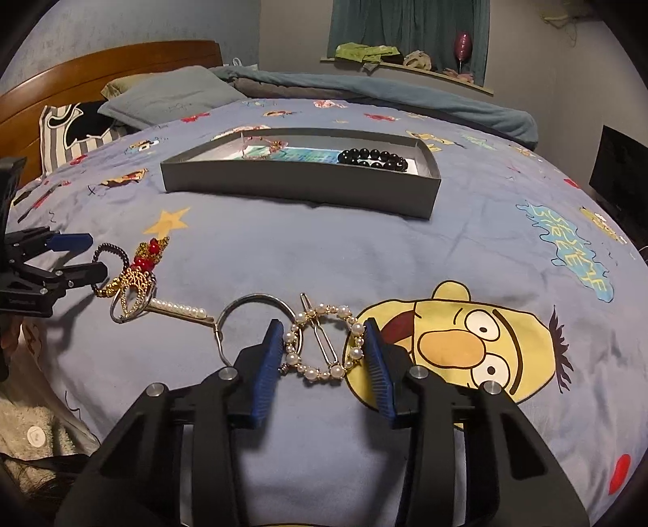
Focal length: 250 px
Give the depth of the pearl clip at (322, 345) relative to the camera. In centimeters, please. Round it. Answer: 12 cm.
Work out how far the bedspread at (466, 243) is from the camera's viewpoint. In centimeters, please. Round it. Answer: 16 cm.
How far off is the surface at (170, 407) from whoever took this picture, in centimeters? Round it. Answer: 6 cm.
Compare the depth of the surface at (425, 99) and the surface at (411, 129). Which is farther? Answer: The surface at (425, 99).
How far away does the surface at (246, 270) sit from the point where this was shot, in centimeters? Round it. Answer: 15 cm.
